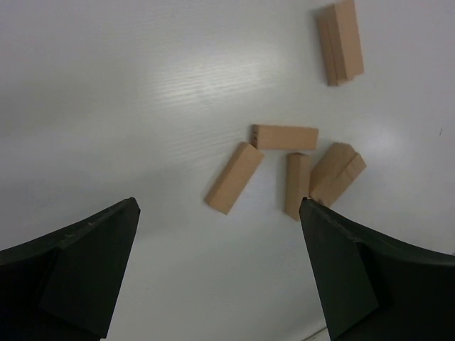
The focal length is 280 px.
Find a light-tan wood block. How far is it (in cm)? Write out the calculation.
Location: (299, 163)
Endpoints: (296, 220), (299, 153)
Size in the image = √((299 − 296)² + (220 − 153)²) = 67 px
Actual size ≈ 7.8 cm
Distance from the camera = focal length × actual size / size in the image = 280 × 7.8 / 67 = 32.6 cm
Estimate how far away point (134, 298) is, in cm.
28.7
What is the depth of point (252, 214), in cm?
31.9
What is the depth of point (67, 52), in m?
0.22
